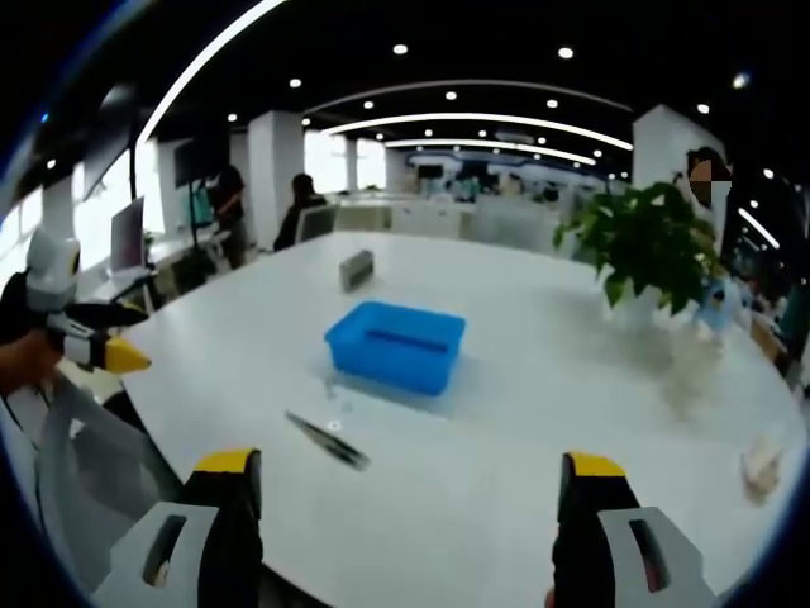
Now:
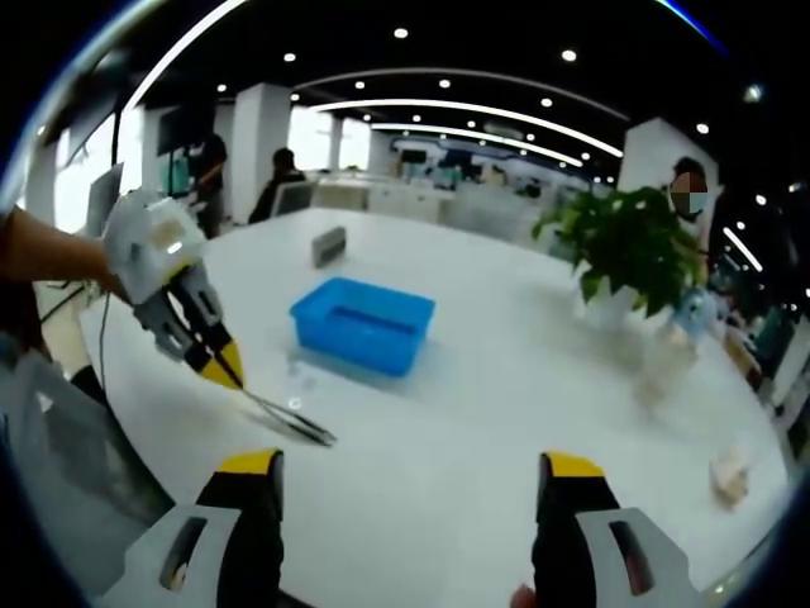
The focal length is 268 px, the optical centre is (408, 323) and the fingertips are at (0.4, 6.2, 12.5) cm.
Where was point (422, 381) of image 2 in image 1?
[457, 398]
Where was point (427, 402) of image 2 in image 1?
[462, 418]
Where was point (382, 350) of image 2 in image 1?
[417, 370]
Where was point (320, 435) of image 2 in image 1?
[358, 455]
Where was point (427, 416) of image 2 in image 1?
[463, 431]
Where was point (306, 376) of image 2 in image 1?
[344, 400]
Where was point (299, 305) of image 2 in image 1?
[332, 331]
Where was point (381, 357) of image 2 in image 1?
[416, 377]
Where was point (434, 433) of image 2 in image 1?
[470, 448]
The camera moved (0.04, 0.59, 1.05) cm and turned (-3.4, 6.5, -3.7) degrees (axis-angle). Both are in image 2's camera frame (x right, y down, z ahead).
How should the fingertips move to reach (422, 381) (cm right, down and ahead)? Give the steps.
Same point in image 1: (457, 398)
Lens distortion: small
With the camera's turn undone = (457, 398) rotated by (3.4, -6.5, 3.7) degrees = (421, 382)
Shift in x = 421 - 422 = -1 px, too small to triangulate
Depth ≈ 31.9 cm
Right of the camera ≈ 1.7 cm
Down from the camera ≈ 7.1 cm
Offset = (right, down, depth) - fingertips = (1.7, 7.1, 31.9) - (0.4, 6.2, 12.5) = (1.3, 0.9, 19.4) cm
Is that point where the fingertips would close? no
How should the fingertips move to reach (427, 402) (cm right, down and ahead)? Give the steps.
Same point in image 1: (462, 418)
Lens distortion: small
With the camera's turn undone = (462, 418) rotated by (3.4, -6.5, 3.7) degrees = (425, 401)
Shift in x = 425 - 427 = -2 px, too small to triangulate
Depth ≈ 29.2 cm
Right of the camera ≈ 2.1 cm
Down from the camera ≈ 8.9 cm
Offset = (right, down, depth) - fingertips = (2.1, 8.9, 29.2) - (0.4, 6.2, 12.5) = (1.7, 2.7, 16.7) cm
Is that point where the fingertips would close? no
